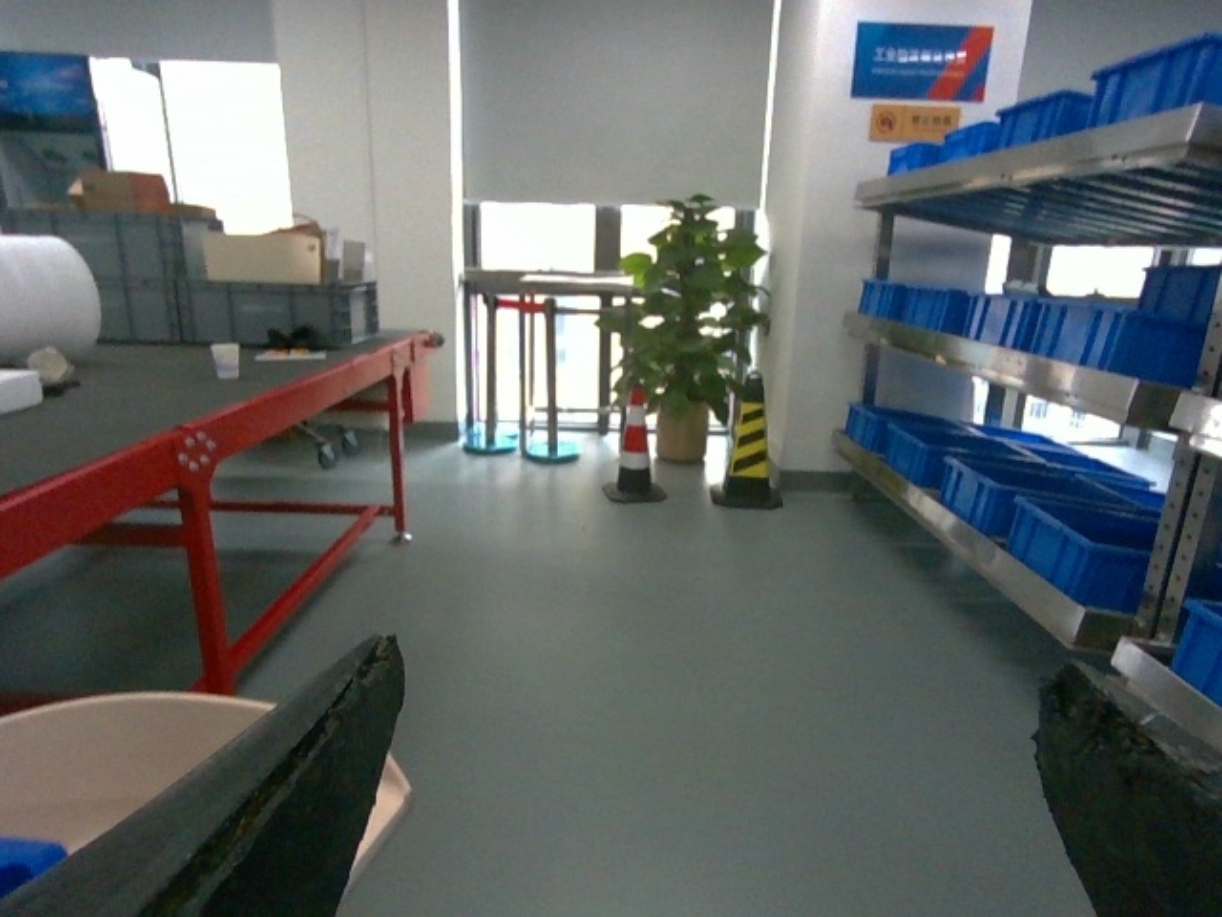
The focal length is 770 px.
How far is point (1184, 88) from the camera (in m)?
1.623
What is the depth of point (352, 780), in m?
0.086
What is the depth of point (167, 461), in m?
1.487
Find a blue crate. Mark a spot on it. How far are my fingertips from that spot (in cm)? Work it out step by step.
Where the fingertips would meet: at (692, 647), depth ≈ 10.1 cm
Blue crate: at (1169, 77), depth ≈ 166.3 cm
Forward = object depth - fingertip depth = 166.3 - 10.1 = 156.2 cm
Right of the fingertips ≈ 118.2 cm
Down from the fingertips ≈ -89.1 cm
Distance = √(forward² + right² + down²) = √(156.2² + 118.2² + (-89.1)²) = 215.2 cm
